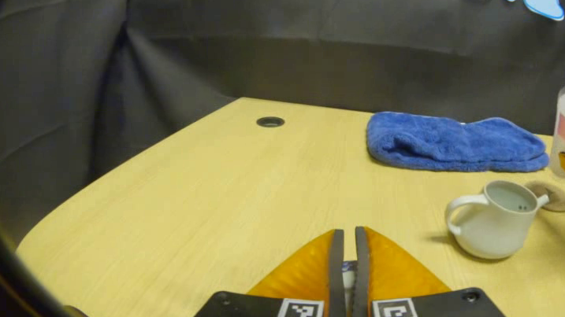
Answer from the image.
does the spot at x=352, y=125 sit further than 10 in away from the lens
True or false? True.
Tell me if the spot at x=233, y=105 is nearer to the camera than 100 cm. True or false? True.
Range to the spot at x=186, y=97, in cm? ~65.6 cm.
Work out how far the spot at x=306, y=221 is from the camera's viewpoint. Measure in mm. ~262 mm.
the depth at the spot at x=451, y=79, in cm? ~47.7 cm.
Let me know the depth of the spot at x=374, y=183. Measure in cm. ~32.3 cm.
